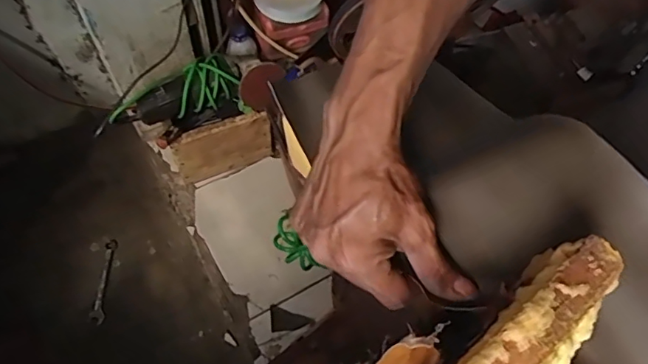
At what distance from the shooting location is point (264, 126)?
101.7 cm

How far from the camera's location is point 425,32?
1.086 feet

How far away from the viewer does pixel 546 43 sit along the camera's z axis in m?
0.868

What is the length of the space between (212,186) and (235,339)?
1.023 feet

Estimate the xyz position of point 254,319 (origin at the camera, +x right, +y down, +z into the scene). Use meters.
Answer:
(-0.132, 0.260, 0.986)

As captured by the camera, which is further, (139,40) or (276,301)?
(276,301)

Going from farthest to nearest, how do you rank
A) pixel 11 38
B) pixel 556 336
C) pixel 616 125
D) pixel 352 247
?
1. pixel 11 38
2. pixel 616 125
3. pixel 352 247
4. pixel 556 336

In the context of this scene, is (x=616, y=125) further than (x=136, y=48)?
No

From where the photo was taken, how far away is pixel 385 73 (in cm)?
33.1

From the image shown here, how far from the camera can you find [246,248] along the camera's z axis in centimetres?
103.7

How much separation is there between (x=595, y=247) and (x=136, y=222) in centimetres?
91.9

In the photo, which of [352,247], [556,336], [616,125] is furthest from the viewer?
[616,125]

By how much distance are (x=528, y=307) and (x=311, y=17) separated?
0.793 meters

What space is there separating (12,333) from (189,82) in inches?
21.09

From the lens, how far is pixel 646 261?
0.347 metres

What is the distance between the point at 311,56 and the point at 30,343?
28.02 inches

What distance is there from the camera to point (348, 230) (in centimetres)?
33.0

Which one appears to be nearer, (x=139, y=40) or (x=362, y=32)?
(x=362, y=32)

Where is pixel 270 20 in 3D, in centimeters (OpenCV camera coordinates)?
(-9.8, -29.6, 95.5)

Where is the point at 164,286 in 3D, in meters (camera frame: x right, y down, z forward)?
(-0.309, 0.202, 1.010)

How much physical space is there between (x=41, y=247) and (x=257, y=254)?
40.9 centimetres

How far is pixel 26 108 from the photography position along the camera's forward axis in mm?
1009

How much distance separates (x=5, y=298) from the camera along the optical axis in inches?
36.87
